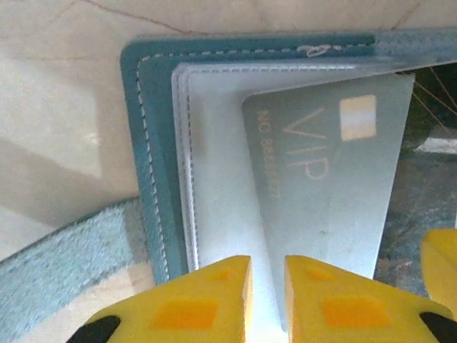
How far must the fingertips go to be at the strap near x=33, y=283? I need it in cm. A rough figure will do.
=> It's 5 cm.
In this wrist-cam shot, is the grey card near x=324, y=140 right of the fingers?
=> Yes.
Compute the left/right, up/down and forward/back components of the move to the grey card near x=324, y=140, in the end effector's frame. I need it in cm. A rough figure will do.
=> Move 1 cm to the right, 3 cm up and 1 cm forward.
